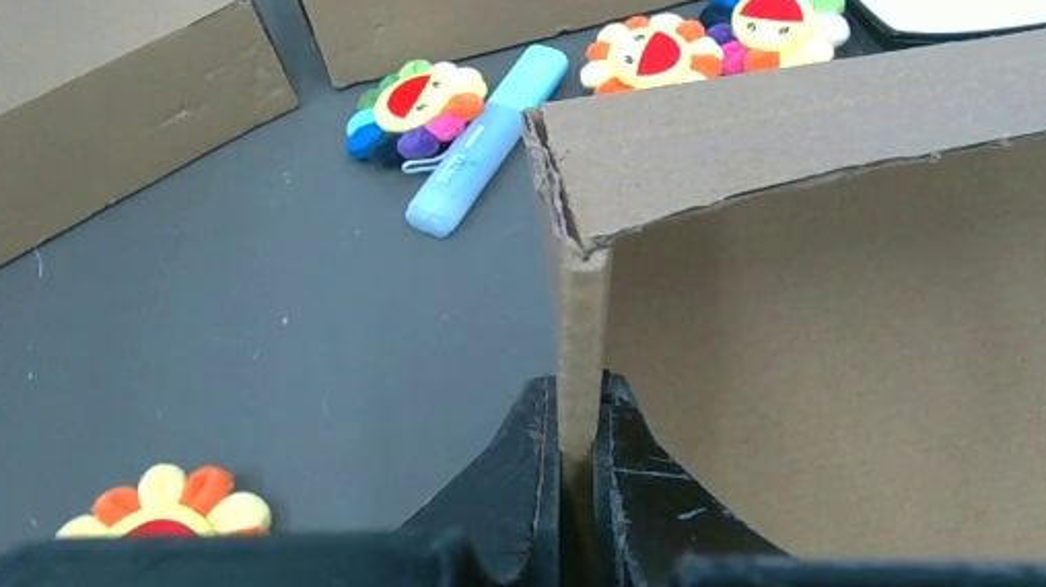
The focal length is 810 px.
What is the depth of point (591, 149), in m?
0.126
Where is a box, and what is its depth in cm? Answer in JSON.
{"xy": [87, 52], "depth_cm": 35.2}
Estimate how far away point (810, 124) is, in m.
0.127
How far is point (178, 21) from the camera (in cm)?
35.9
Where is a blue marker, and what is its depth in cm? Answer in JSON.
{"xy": [476, 155], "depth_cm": 35.7}
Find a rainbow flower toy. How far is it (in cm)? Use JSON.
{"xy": [641, 52], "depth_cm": 38.3}
